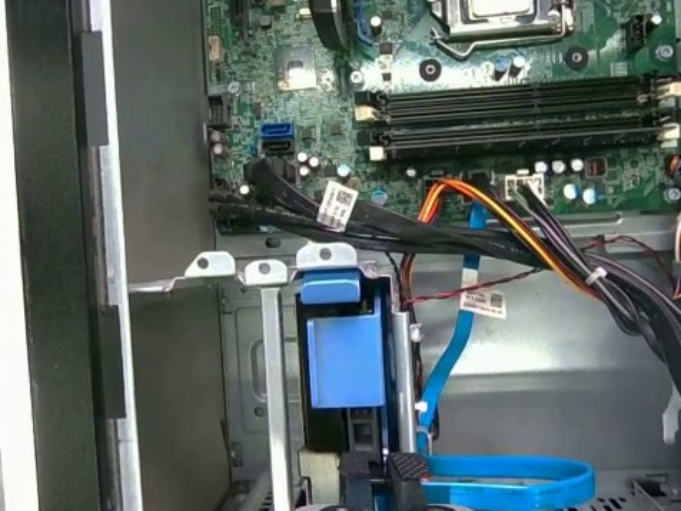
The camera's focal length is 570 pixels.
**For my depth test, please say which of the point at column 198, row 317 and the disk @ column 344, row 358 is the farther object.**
I think the point at column 198, row 317.

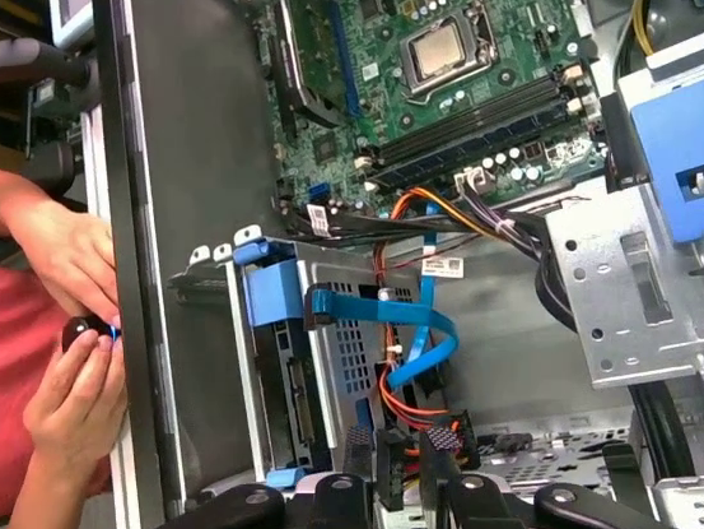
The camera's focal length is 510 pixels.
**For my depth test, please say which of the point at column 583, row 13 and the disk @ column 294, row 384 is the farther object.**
I think the point at column 583, row 13.

